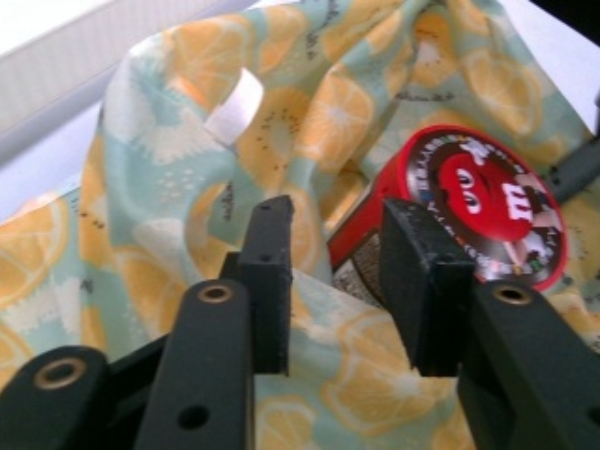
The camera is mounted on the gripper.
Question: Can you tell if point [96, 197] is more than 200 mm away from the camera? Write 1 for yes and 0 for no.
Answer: 0

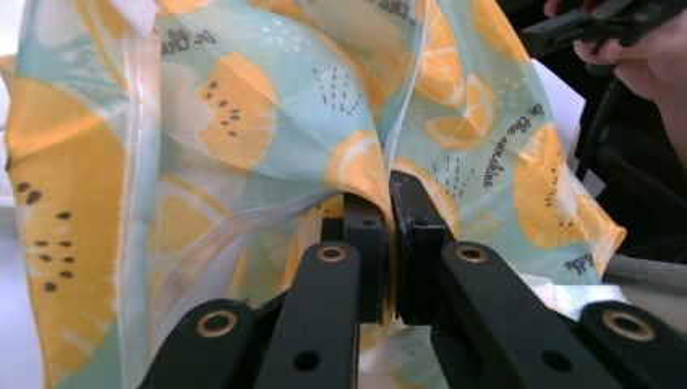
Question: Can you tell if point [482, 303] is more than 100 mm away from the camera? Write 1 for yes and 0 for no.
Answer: 0

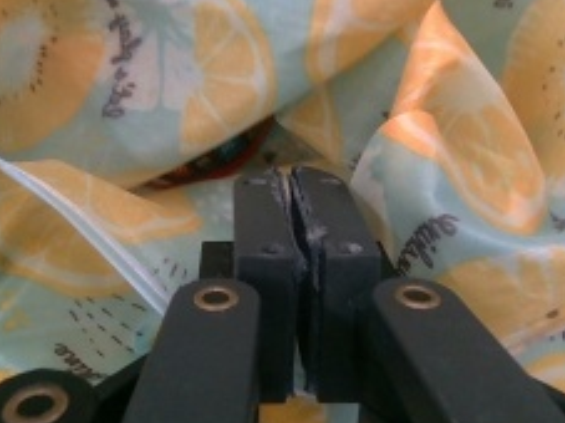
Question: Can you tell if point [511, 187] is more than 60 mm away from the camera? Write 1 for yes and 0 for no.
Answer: 1

